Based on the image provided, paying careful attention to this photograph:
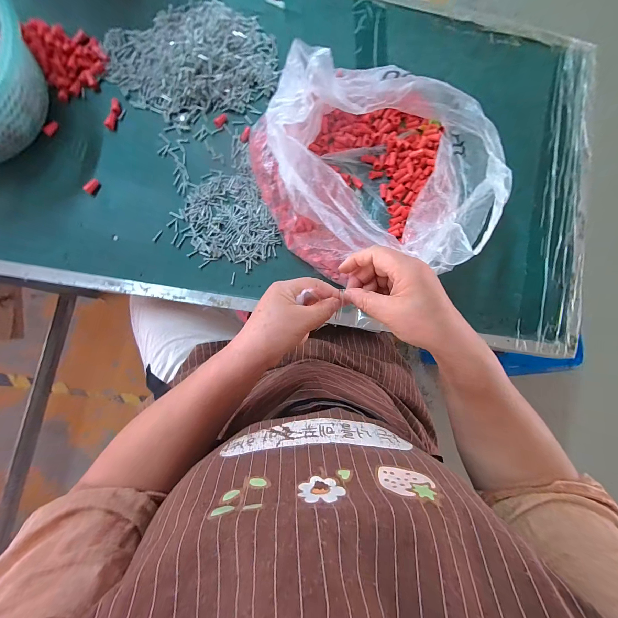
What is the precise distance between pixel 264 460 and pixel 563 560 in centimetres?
22.3

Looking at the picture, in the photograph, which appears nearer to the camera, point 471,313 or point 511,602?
point 511,602

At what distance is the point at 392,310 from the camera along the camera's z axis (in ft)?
0.848

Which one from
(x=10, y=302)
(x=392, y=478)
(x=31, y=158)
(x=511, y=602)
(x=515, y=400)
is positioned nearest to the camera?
(x=511, y=602)

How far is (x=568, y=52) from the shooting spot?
52.3cm

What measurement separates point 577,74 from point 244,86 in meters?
0.630

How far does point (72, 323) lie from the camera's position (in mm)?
1017

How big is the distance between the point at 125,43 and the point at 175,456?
2.039 feet

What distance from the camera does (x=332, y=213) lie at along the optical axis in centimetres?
35.9

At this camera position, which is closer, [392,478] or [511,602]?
[511,602]

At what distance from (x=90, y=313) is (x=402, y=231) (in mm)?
1188

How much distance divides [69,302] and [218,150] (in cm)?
94.7

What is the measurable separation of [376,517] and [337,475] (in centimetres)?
5.0

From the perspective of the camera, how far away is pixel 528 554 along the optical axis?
15.9cm

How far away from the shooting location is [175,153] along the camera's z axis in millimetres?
440

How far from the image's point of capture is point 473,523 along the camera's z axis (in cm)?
17.0

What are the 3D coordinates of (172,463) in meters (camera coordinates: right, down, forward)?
(-0.132, 0.149, 0.263)

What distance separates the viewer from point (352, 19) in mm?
491

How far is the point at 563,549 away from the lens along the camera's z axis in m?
0.200

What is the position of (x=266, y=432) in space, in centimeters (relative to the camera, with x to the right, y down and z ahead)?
(-3.8, 11.0, 24.3)

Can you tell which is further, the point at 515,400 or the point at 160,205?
the point at 160,205

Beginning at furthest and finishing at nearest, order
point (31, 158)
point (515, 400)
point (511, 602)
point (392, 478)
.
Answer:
point (31, 158)
point (515, 400)
point (392, 478)
point (511, 602)

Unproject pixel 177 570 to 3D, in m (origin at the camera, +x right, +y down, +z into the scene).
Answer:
(-0.069, 0.139, 0.144)
